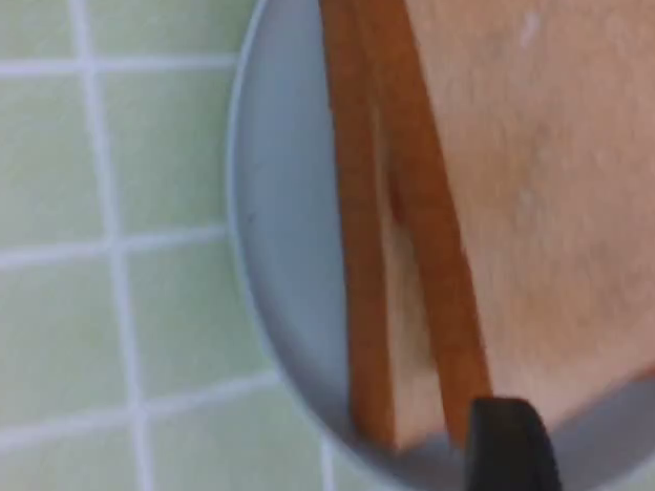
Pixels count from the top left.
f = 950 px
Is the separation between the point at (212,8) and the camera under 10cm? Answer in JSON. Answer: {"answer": false}
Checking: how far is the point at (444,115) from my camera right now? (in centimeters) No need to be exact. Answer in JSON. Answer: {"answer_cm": 21}
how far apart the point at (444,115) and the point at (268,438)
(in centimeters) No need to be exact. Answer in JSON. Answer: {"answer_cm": 10}
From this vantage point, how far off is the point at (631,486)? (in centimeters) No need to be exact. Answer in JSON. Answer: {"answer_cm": 31}
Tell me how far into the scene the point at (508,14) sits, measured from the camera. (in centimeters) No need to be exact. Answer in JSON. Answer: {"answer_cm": 21}
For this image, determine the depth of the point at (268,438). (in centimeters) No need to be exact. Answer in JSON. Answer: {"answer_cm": 24}
